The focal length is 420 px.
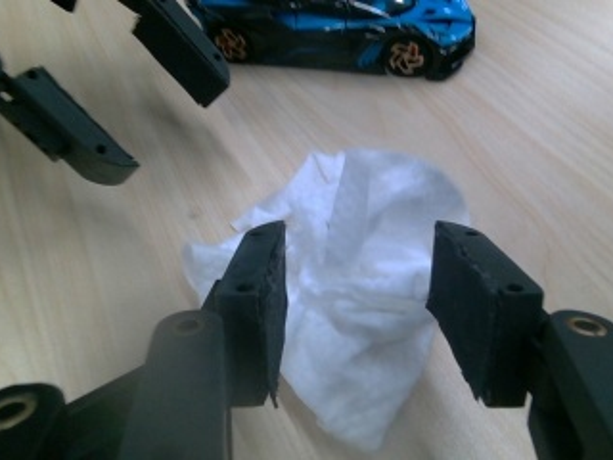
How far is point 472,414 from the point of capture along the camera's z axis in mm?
117

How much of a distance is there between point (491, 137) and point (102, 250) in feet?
0.549

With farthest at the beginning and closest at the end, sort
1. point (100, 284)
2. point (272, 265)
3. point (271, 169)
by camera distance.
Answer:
1. point (271, 169)
2. point (100, 284)
3. point (272, 265)

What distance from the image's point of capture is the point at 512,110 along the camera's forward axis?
18.7 centimetres

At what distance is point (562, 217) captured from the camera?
15.2 centimetres

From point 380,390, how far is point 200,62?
13.9 cm

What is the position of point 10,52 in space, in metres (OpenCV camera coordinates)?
(-0.177, -0.106, 0.255)

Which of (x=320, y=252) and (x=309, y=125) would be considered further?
(x=309, y=125)

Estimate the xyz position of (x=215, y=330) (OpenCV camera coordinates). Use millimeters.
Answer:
(-14, 15, 63)

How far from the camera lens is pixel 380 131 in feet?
0.613

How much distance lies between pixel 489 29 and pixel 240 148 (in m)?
0.155

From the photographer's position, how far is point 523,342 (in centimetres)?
6.5

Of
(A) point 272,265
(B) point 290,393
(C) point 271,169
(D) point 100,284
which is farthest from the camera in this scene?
(C) point 271,169

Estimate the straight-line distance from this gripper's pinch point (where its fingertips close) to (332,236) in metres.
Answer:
0.033

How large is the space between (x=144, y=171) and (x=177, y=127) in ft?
0.095

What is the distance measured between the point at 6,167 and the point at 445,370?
20.6 cm

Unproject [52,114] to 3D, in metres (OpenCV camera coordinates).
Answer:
(-0.074, -0.034, 0.125)

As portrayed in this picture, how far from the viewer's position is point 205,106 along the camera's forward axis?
0.590 ft

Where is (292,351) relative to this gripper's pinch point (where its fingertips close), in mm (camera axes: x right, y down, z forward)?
(-18, 32, 21)

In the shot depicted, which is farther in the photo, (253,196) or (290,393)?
(253,196)

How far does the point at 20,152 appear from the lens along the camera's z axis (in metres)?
0.201

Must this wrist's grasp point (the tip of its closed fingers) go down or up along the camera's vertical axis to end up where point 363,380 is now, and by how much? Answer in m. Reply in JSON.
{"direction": "down", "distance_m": 0.039}

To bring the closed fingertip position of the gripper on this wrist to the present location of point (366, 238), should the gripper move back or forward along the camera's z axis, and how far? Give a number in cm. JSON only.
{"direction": "forward", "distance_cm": 3.4}

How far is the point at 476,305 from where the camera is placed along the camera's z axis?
0.071m

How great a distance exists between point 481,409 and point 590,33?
213 millimetres

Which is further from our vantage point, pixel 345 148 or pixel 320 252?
pixel 345 148

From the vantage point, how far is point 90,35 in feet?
0.848
